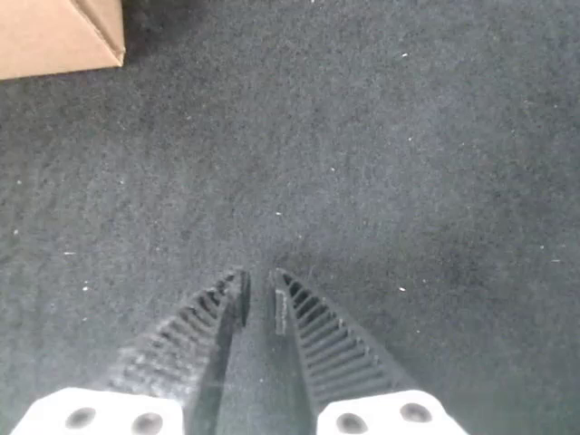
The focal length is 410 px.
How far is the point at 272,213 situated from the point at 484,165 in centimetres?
8.6

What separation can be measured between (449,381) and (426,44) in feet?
0.440

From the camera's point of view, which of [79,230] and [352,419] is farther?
[79,230]

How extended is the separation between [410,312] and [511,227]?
0.168ft

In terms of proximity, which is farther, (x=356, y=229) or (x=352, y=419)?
(x=356, y=229)

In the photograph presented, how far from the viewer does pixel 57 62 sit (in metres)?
0.173

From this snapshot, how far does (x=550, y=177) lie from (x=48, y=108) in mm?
207

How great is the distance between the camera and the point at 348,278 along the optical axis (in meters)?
0.159

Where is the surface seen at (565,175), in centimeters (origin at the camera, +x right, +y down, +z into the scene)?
(11.0, -1.5, 16.2)

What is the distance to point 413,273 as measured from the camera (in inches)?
6.22

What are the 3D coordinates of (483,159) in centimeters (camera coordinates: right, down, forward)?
(7.9, -2.2, 16.4)

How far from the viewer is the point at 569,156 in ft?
0.534

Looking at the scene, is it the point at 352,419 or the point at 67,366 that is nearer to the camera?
the point at 352,419

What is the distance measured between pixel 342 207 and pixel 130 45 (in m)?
0.115

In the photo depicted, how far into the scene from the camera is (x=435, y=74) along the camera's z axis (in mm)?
171

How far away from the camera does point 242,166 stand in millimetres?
168

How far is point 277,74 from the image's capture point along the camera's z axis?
0.570ft

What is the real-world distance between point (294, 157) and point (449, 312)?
0.277 ft

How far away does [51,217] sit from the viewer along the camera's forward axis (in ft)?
0.549

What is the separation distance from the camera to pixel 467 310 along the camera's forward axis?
155 millimetres

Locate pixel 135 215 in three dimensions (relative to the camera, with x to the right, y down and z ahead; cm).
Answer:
(-6.0, 0.1, 16.6)
